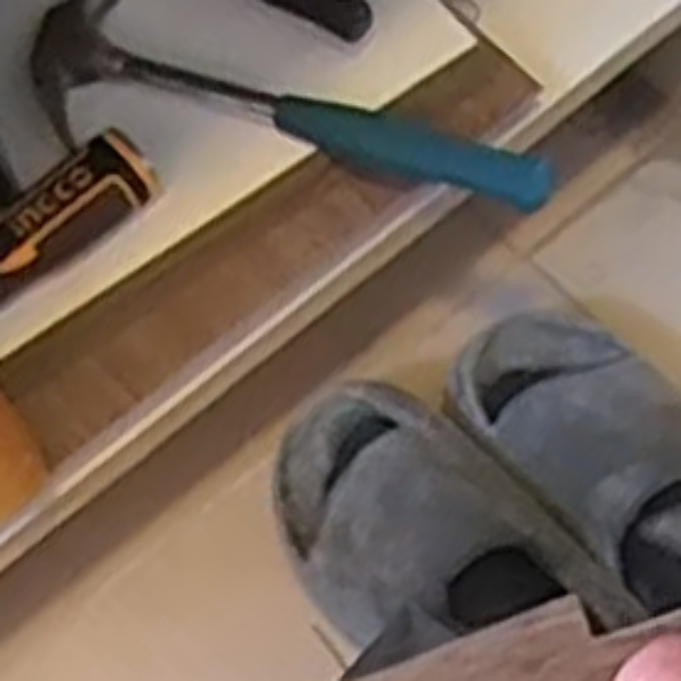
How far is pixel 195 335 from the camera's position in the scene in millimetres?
720

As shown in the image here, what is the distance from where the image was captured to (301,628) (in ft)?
2.710

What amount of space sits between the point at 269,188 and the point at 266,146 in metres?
0.019

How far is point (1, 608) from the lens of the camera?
813mm

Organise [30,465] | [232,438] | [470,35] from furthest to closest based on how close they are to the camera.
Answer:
[232,438] → [470,35] → [30,465]

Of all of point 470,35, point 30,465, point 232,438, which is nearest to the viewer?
point 30,465

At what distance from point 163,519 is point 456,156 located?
271 mm

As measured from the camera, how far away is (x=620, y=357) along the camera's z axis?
0.804 m

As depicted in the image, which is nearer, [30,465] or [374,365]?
[30,465]

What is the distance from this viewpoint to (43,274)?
27.28 inches

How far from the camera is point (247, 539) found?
2.733 feet

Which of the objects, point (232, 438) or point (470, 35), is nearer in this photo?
point (470, 35)

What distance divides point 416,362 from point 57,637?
247mm

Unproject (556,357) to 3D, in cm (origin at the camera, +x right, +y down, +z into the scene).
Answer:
(11.5, 0.9, 81.8)

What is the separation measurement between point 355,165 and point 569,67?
15.7 centimetres

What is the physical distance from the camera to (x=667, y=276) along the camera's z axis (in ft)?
2.840

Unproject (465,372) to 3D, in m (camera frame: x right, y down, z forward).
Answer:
(0.067, 0.017, 0.816)

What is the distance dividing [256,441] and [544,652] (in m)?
0.633

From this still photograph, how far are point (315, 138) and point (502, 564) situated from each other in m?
0.211

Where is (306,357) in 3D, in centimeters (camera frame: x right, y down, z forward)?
(-1.9, 1.0, 86.5)

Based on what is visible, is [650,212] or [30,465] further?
[650,212]

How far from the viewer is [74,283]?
27.41 inches

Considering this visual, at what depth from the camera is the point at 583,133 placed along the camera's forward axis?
0.923 m
